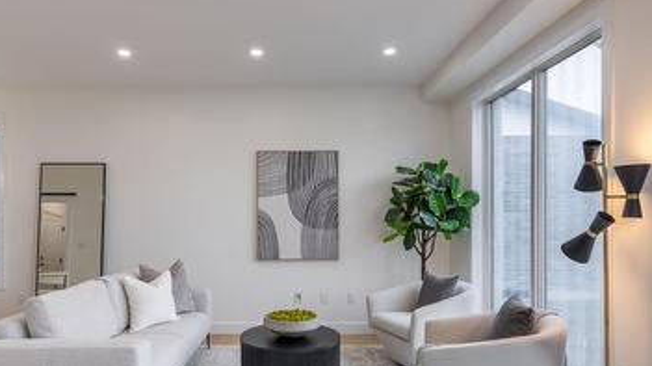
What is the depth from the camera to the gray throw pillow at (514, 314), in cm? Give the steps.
Edges: (494, 319), (537, 319)
Actual size across the view ≈ 26.6 cm
Apparent size = 537 − 494 = 43 px
Focal length ≈ 440 px
Distance from the camera = focal length × actual size ÷ apparent size = 440 × 26.6 ÷ 43 = 272.2 cm
